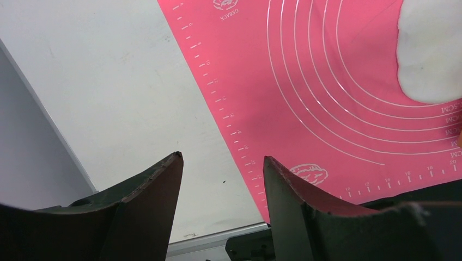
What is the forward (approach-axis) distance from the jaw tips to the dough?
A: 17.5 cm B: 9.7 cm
B
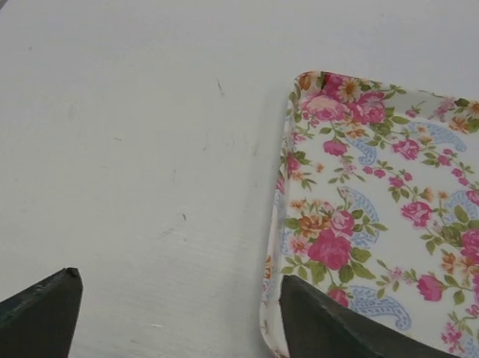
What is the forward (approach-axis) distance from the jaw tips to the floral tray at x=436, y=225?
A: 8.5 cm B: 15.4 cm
A
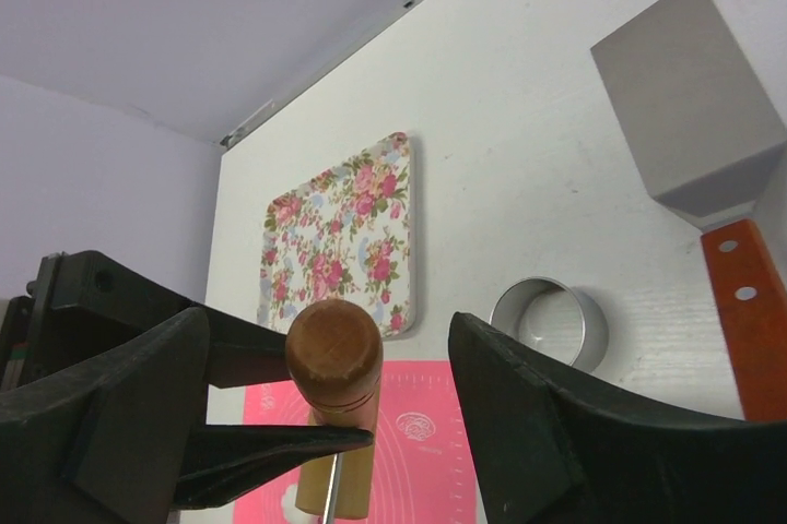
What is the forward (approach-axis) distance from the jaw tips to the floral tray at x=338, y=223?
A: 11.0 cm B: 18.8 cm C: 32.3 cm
C
